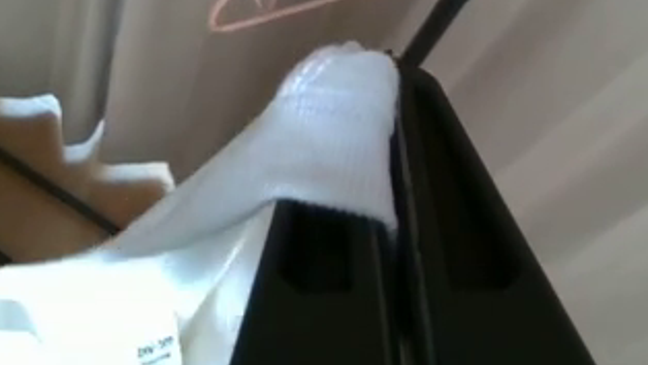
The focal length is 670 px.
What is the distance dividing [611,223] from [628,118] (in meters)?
0.173

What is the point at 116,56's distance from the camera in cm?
107.7

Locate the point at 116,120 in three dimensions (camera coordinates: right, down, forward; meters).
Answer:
(-0.382, -0.115, 1.236)

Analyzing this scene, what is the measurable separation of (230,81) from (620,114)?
0.552 m

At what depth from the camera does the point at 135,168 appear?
141.2 cm

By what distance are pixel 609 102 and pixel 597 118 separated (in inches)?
1.34

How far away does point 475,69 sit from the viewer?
88.7cm

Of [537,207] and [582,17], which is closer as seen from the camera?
[582,17]

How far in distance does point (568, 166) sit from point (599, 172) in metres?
0.039

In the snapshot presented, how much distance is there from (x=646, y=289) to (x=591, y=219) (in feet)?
0.495

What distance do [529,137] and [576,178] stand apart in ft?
0.375

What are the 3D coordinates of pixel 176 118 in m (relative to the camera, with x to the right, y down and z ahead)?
(-0.275, -0.121, 1.254)

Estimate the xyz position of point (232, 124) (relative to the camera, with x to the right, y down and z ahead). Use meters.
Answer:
(-0.151, -0.097, 1.116)

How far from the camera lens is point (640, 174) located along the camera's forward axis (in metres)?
0.842

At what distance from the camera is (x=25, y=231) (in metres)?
1.287

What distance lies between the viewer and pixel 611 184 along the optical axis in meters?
0.882

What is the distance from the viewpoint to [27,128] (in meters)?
1.386

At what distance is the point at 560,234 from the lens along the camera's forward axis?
989mm

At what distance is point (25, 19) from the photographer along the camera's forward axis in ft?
3.898
